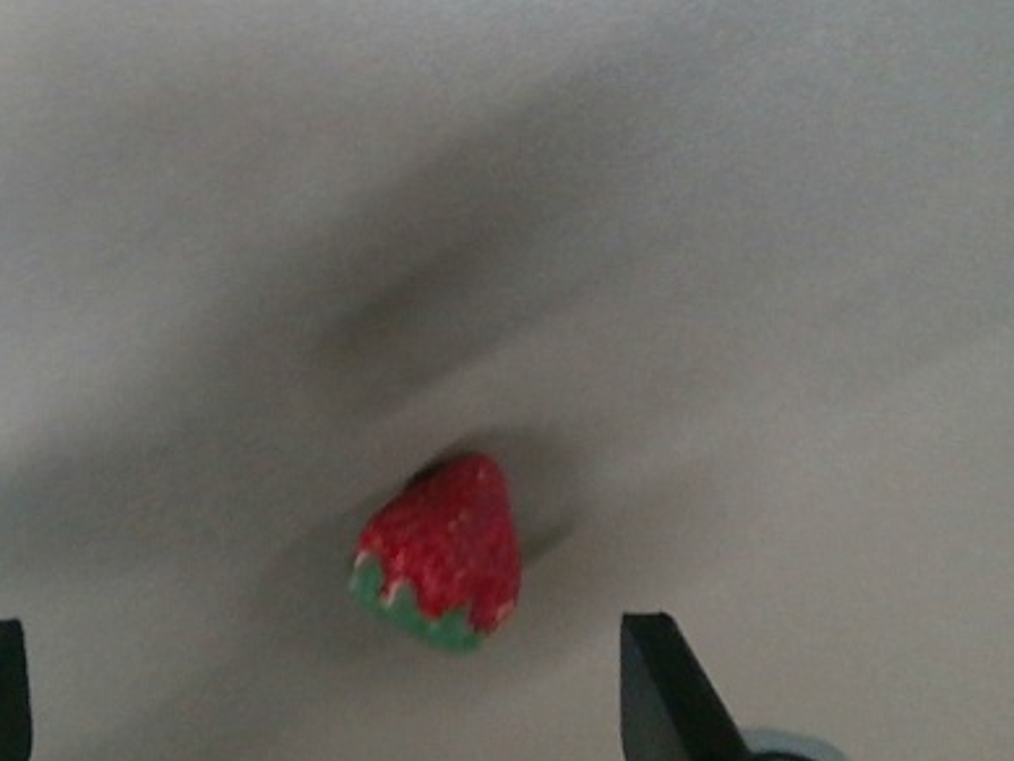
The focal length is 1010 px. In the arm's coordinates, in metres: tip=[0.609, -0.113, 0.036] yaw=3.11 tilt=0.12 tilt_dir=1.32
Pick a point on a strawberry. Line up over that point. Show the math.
Strawberry: at (434, 569)
Where the gripper would land: (342, 513)
Error right in the picture ≈ 0.018 m
Error up in the picture ≈ 0.001 m
Picture right, in the arm's axes = (cos(yaw), sin(yaw)) = (cos(3.11), sin(3.11)) = (-1.000, 0.032)
Picture up, in the arm's axes = (-sin(yaw), cos(yaw)) = (-0.032, -1.000)
Move = error right × picture right + error up × picture up = 0.018 × (-1.000, 0.032) + 0.001 × (-0.032, -1.000) = (-0.018, 0.000) m
Goal = tip + move = (0.609, -0.113) + (-0.018, 0.000) = (0.591, -0.113) m
Length of the move = √((-0.018)² + 0.000²) = 0.018 m
Already lined up (within 0.02 m)? 0.018 < 0.02, so yes
